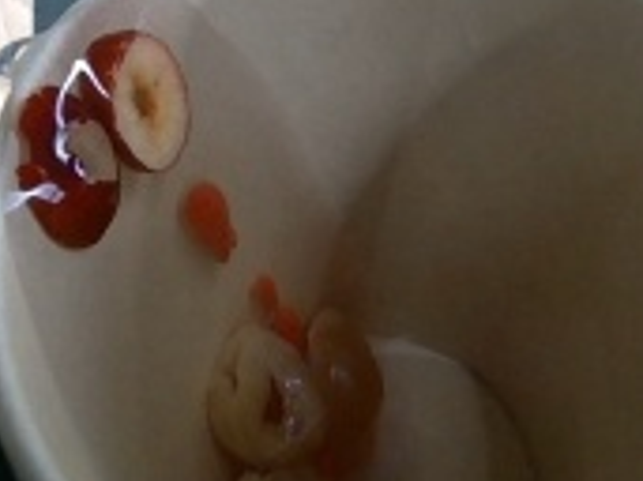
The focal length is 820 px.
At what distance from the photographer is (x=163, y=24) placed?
0.280ft

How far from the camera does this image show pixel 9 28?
1.516 ft

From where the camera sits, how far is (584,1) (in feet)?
0.299

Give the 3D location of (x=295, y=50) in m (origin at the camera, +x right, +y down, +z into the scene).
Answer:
(-0.003, -0.024, 0.100)

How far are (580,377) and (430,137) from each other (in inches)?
1.53

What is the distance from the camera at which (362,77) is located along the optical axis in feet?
0.356

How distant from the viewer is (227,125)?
0.100 m

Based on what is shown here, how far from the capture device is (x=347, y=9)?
0.098 meters

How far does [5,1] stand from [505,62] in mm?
430

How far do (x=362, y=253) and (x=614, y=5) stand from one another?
0.060 metres

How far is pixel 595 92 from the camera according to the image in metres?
0.095

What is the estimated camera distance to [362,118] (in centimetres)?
11.5

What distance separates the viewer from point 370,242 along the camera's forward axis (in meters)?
0.135

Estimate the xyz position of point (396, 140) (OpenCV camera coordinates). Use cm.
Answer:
(1.1, -1.5, 11.9)

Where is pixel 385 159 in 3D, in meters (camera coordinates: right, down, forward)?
(0.009, -0.012, 0.122)
